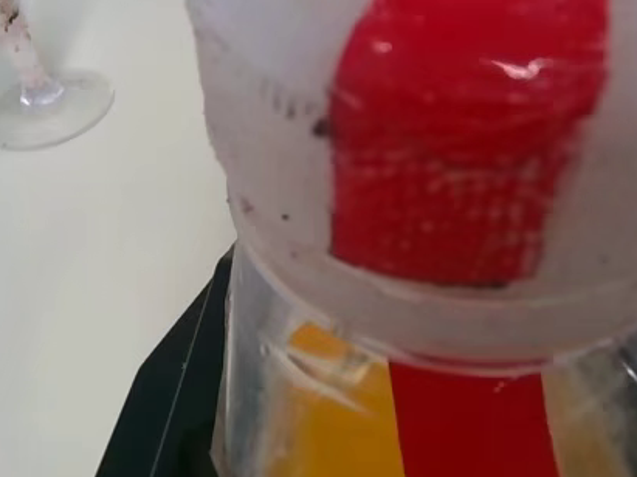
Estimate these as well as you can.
Is the point at (471, 130) more than 16 cm from where the picture was taken? Write 1 for yes and 0 for no.
0
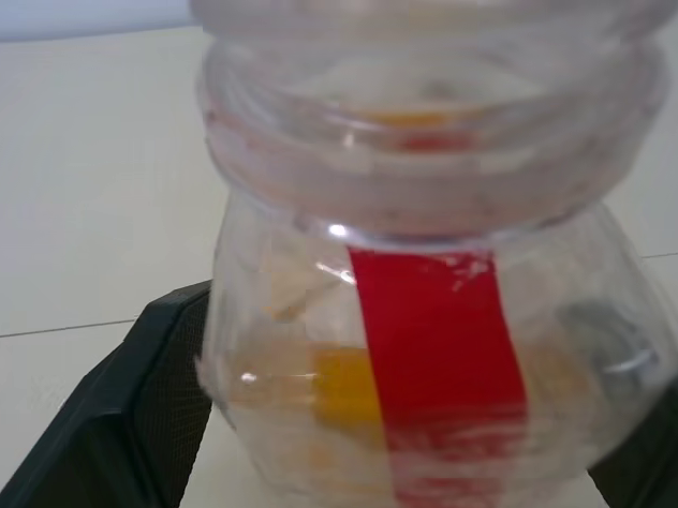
Is the point at (145, 491) more than 8 cm from where the picture was taken? Write 1 for yes and 0 for no.
0
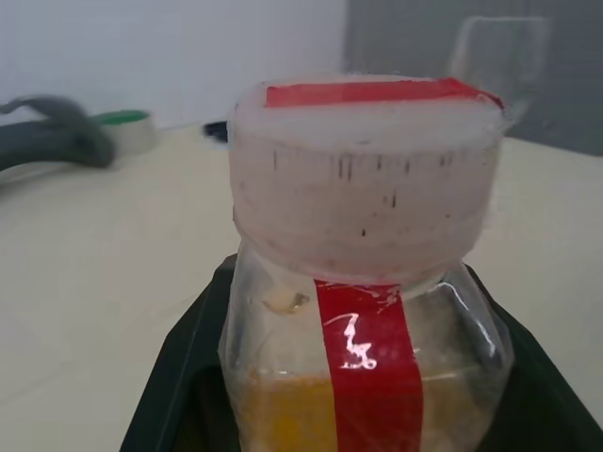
Is the point at (559, 386) more than 4.2 cm from where the picture was taken? Write 1 for yes and 0 for no.
1
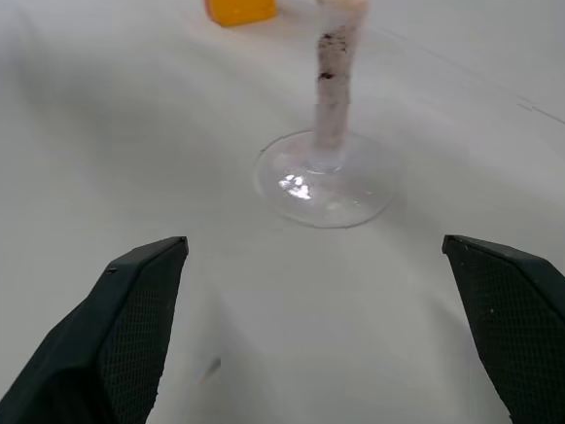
Is the point at (340, 179) more than 40 cm from where the picture was taken? Write 1 for yes and 0 for no.
0
